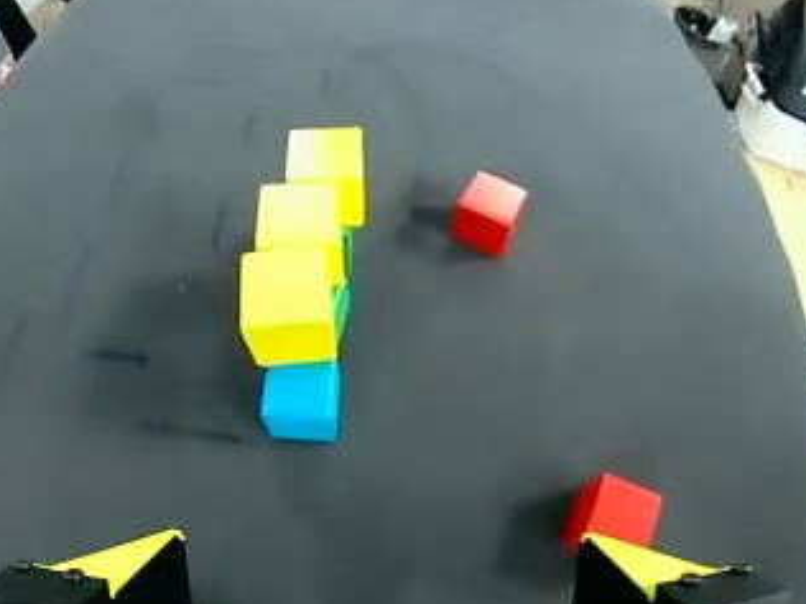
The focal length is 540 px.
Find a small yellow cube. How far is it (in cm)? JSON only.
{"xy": [294, 212], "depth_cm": 19.0}
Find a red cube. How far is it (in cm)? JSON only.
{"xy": [488, 207], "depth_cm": 26.8}
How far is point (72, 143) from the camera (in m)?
0.339
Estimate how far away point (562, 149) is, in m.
0.333
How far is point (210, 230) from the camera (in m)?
0.297
